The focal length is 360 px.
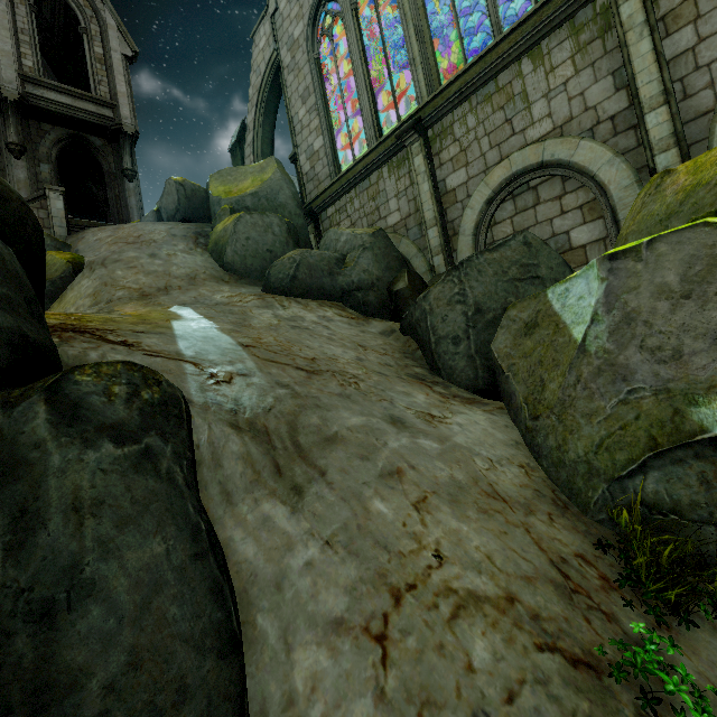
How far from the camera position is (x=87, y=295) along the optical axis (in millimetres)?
7938

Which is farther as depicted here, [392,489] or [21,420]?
[392,489]

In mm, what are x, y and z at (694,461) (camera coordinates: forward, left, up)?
(2797, -2618, -800)

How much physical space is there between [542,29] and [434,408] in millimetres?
8931

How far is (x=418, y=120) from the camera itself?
9.78 metres

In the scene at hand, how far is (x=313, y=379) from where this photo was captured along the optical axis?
14.0 ft

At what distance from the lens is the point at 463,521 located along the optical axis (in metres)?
2.73

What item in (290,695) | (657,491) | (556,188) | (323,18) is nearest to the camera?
(290,695)

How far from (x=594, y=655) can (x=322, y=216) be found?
14066mm

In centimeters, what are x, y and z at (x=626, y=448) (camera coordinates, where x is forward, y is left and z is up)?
(302, -226, -76)

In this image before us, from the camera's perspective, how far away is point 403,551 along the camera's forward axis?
2.45 m

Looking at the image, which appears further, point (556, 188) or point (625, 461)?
point (556, 188)

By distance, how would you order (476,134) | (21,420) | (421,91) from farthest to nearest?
(421,91), (476,134), (21,420)

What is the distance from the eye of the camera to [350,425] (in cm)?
354

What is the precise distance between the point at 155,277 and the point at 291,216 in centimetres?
601

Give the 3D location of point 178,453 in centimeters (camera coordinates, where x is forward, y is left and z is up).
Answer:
(172, 86, -45)

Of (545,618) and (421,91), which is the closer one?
(545,618)

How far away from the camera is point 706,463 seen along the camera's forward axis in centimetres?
276

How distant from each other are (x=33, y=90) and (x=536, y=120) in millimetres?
18262

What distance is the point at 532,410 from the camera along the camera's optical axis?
3.91m

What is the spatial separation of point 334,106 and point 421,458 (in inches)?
735

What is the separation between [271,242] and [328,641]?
1036 cm

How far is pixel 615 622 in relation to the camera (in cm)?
223
